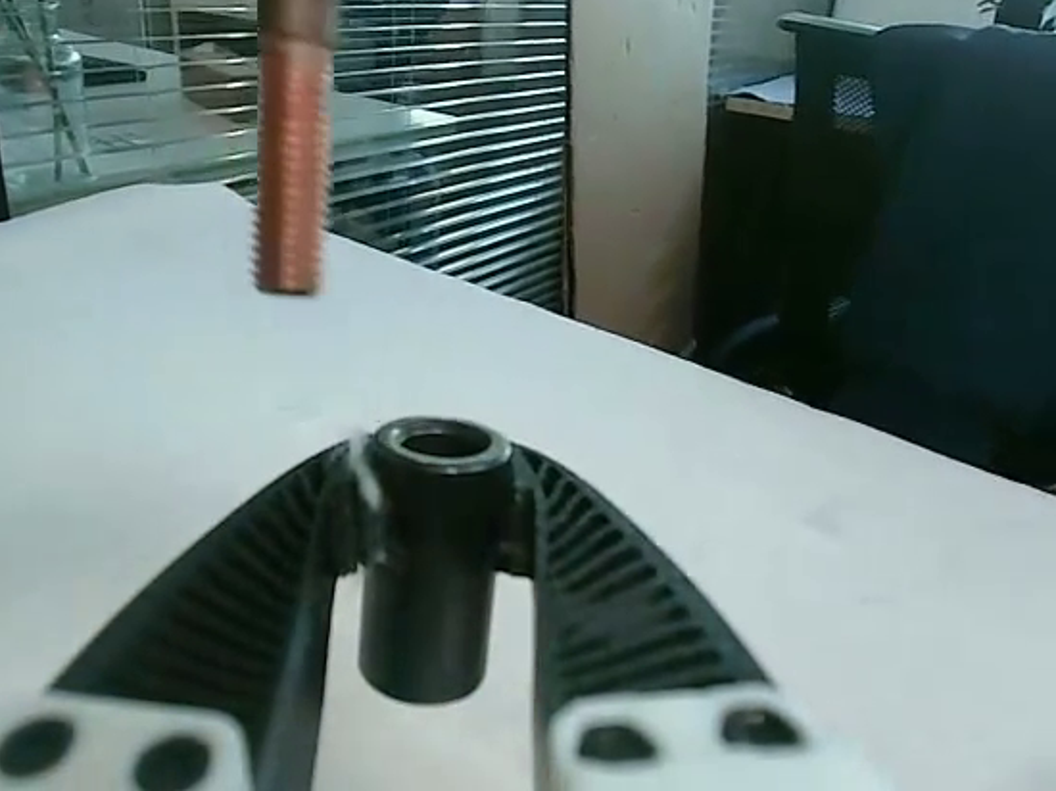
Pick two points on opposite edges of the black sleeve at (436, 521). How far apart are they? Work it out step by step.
Actual span ~ 4.2 cm
Edges: (436, 417), (436, 703)
Apparent span = 703 - 417 = 286 px
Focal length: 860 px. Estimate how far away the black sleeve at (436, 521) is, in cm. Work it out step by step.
Depth = focal length * actual span / apparent span = 860 * 4.2 / 286 = 12.6 cm
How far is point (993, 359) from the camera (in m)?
0.572
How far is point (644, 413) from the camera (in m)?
0.468
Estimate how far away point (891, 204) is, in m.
0.582
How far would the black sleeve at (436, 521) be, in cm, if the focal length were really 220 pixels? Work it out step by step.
Depth = focal length * actual span / apparent span = 220 * 4.2 / 286 = 3.2 cm
